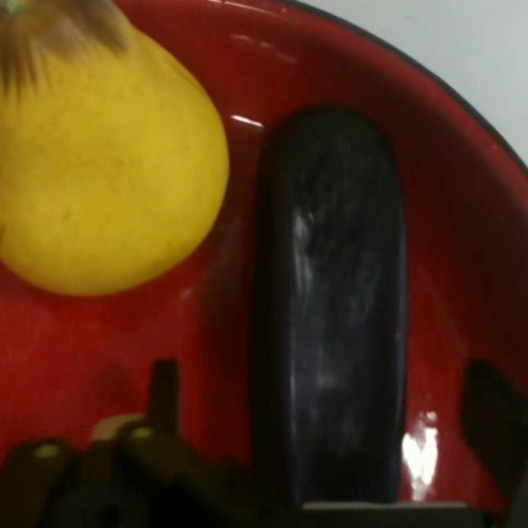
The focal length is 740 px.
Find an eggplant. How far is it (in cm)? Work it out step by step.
Location: (330, 285)
Opposite edges: (254, 305), (407, 305)
Span in the image = 407 - 254 = 153 px
Real span ~ 3.8 cm
Depth = focal length * real span / span in the image = 740 * 3.8 / 153 = 18.4 cm
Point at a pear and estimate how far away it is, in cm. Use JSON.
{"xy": [85, 150], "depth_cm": 15.4}
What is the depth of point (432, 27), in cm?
23.1
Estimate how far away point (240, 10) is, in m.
0.195
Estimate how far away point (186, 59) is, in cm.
20.5
